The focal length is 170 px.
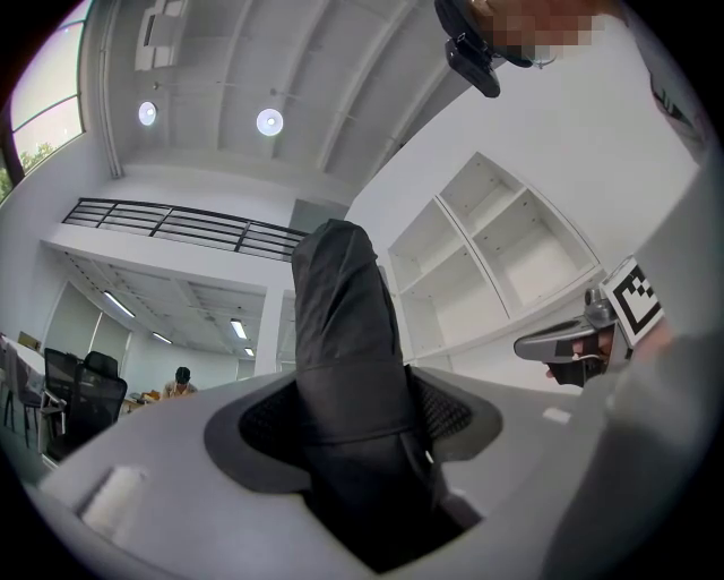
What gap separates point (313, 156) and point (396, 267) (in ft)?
15.755

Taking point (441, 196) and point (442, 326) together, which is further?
point (442, 326)

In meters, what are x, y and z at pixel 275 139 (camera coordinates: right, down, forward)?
(-2.089, -3.713, 3.238)

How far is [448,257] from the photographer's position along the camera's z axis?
2.023ft

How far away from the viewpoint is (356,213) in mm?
2390

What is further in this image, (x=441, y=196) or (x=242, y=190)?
(x=242, y=190)

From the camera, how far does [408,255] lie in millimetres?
1045

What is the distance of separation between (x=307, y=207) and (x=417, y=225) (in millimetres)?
3803

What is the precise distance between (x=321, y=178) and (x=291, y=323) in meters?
3.818

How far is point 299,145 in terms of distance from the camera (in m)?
3.581

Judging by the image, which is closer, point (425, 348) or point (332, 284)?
point (332, 284)

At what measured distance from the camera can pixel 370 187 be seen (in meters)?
2.126

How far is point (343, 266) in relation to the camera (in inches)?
4.19

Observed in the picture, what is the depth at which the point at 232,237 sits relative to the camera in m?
2.227

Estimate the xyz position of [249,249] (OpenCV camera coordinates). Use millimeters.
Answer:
(-1656, -566, 2304)

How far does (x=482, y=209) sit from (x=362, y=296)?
0.953 metres

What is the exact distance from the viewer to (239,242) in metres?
2.215

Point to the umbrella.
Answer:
(346, 341)
